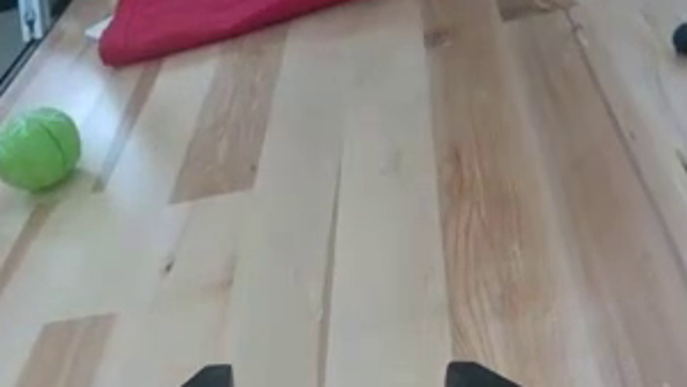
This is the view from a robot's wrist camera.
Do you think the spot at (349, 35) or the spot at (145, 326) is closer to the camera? The spot at (145, 326) is nearer.
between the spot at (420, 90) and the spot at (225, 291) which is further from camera Probably the spot at (420, 90).
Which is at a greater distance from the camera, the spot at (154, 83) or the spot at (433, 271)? That's the spot at (154, 83).
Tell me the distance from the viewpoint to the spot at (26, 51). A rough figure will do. Maybe 62cm.
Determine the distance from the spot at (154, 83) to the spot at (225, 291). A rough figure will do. I get 23cm.
